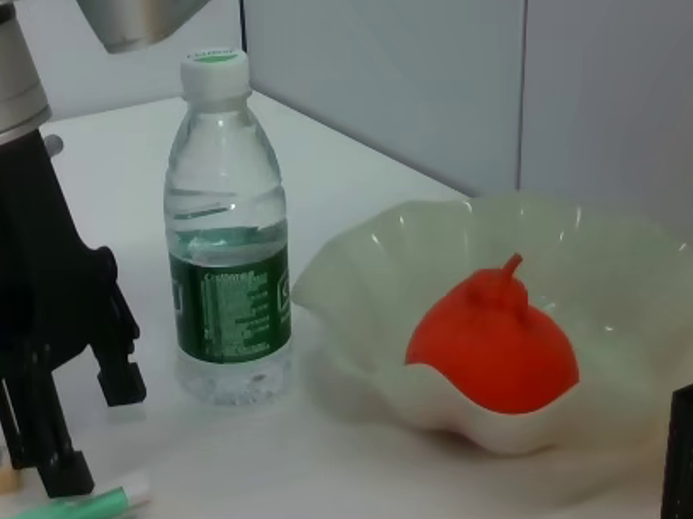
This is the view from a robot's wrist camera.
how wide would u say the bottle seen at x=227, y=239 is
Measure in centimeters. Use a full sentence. Width-wise, the bottle seen at x=227, y=239 comes in at 5.8 centimeters.
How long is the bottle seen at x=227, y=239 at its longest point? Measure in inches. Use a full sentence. The length of the bottle seen at x=227, y=239 is about 7.0 inches.
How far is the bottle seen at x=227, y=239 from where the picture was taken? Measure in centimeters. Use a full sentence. The bottle seen at x=227, y=239 is at a depth of 48.9 centimeters.
